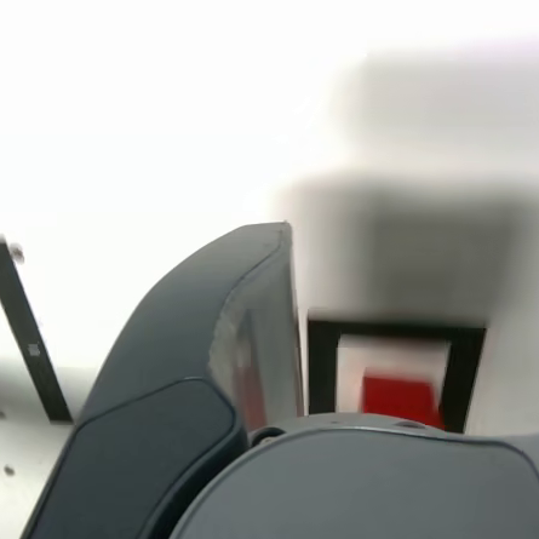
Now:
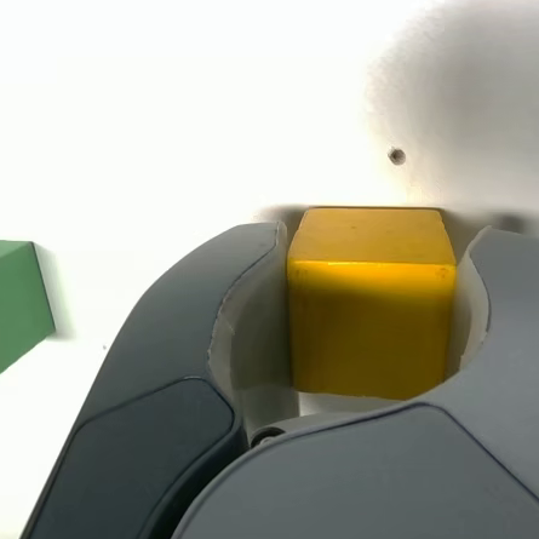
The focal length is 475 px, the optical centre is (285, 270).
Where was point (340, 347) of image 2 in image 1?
out of view
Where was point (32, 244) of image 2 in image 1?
out of view
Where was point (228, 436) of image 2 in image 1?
on the gripper
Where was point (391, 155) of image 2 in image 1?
out of view
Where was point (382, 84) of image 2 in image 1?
out of view
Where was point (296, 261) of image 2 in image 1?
moved
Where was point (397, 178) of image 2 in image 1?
out of view
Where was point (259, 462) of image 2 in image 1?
on the gripper
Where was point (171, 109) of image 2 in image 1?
out of view
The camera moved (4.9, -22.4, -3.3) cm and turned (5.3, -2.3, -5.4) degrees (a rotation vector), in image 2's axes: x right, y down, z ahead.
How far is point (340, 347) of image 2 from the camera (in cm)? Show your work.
Same point in image 1: out of view, so can't triangulate
Depth by eye ≈ 11.8 cm
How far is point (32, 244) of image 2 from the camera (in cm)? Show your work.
Same point in image 1: out of view, so can't triangulate
Depth by eye ≈ 18.3 cm
